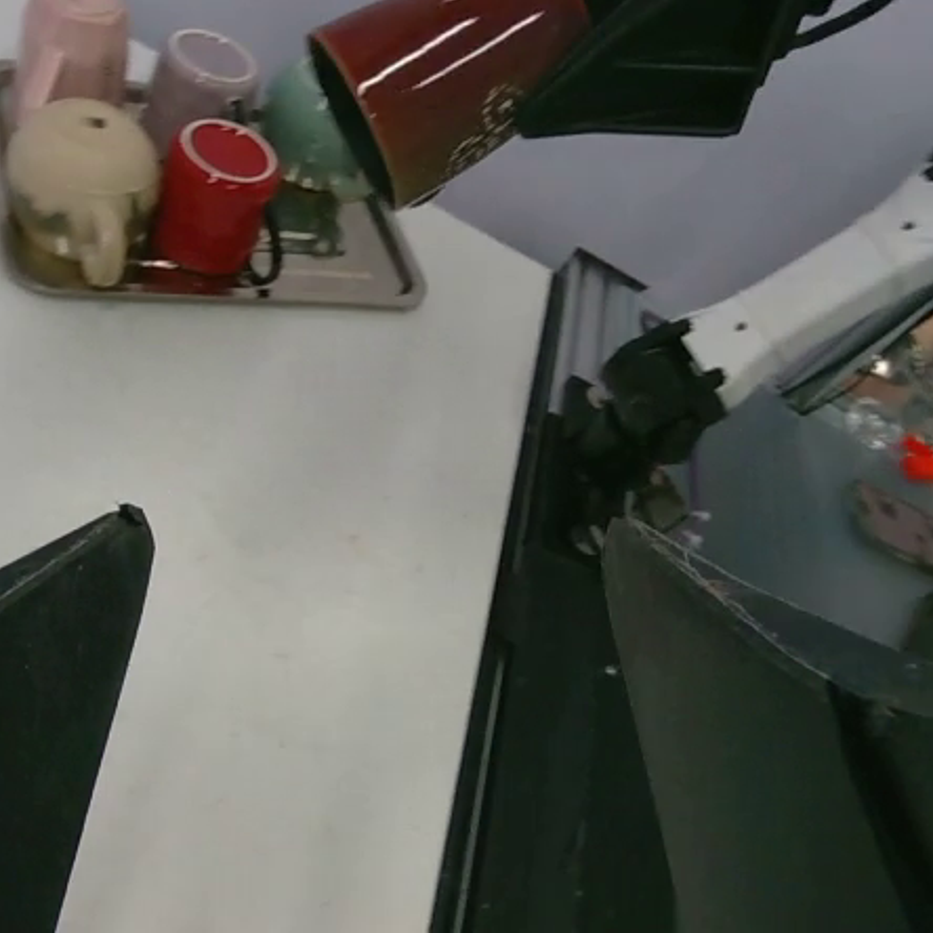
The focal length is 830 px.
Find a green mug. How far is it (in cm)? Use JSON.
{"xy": [316, 160], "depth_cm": 73.3}
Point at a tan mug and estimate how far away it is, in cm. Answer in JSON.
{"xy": [83, 171], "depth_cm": 54.0}
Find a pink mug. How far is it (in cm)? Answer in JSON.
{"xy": [74, 34], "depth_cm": 58.8}
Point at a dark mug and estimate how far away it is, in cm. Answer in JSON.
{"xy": [429, 70], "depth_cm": 25.8}
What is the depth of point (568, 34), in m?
0.277
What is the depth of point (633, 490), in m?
0.682
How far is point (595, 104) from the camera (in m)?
0.281
